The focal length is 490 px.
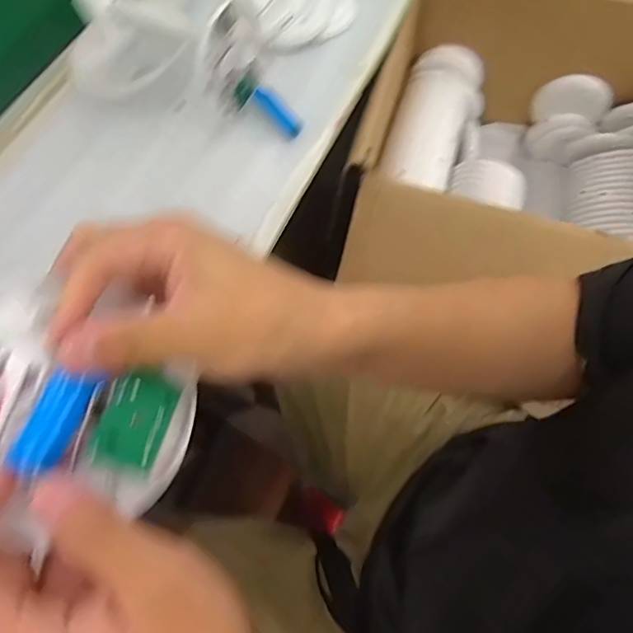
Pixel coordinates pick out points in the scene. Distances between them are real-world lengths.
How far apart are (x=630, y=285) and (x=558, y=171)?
2.032 feet

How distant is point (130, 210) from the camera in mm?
657

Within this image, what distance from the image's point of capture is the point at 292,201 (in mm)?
479

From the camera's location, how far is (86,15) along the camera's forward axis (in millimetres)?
490

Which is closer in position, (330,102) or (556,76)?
(330,102)

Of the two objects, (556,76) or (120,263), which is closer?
(120,263)

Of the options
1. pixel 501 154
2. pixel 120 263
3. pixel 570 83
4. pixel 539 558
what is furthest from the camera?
pixel 501 154

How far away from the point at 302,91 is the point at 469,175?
0.292 m

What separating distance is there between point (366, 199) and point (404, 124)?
0.280 m

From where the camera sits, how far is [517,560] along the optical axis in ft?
0.917

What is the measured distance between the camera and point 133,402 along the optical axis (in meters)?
0.219

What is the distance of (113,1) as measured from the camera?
0.483 metres

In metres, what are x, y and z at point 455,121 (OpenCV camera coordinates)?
(0.213, -0.299, 0.758)

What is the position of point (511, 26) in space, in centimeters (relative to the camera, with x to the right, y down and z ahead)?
(29.6, -43.9, 74.8)

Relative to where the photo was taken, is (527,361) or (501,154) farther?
(501,154)

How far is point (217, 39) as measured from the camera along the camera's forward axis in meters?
0.441

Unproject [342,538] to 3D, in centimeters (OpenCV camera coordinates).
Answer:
(2.8, 23.6, 52.5)

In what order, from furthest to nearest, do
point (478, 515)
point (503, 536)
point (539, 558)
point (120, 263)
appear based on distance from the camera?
point (478, 515) > point (503, 536) > point (539, 558) > point (120, 263)

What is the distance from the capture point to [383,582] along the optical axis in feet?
1.302

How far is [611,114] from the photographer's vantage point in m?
0.757

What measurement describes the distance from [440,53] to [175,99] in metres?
0.443

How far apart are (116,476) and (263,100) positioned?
431 mm

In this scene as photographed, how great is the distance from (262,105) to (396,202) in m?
0.174
